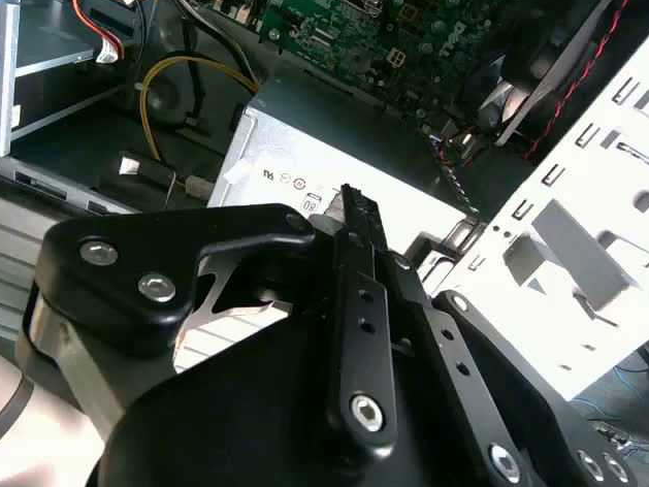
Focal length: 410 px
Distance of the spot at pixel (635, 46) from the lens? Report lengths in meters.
0.170
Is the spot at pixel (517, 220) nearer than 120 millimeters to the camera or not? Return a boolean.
false
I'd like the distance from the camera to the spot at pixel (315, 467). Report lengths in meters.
0.062
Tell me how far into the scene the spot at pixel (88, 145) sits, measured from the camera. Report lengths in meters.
0.271
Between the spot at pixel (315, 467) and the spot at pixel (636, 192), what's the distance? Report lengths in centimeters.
43.2
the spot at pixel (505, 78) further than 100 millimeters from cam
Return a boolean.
true
